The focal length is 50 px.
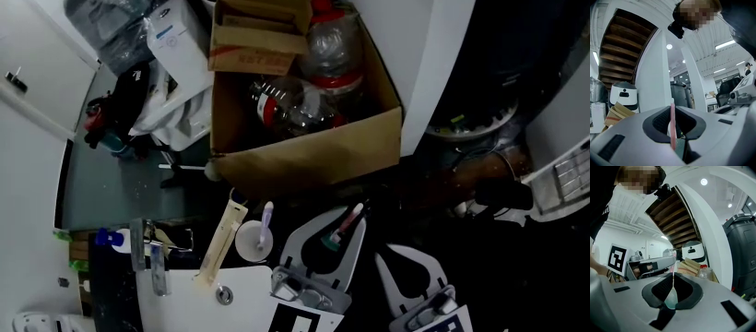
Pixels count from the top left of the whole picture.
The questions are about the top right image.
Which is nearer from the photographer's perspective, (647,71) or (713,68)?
(647,71)

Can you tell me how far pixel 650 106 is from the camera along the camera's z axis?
560 mm

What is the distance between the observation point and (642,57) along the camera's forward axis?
122.5 centimetres

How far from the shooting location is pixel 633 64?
1257 mm

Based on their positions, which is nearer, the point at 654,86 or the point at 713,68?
the point at 654,86

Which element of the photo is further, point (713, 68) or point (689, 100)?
point (713, 68)

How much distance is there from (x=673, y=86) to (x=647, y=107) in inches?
19.61

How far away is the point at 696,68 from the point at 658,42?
1.024 metres

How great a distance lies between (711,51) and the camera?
172.6cm

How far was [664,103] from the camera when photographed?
40.9 centimetres

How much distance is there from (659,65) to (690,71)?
34.30 inches

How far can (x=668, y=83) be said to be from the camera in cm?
50.5

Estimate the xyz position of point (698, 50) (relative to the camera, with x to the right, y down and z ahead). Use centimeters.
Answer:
(112.1, -142.9, 176.2)

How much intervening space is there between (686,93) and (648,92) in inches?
36.80

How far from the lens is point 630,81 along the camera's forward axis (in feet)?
4.810

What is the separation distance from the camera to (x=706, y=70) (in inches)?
130.79

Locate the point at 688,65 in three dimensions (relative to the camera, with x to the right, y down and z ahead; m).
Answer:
(0.414, -0.491, 1.265)

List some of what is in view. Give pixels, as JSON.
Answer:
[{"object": "pink handle", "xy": [672, 123]}]
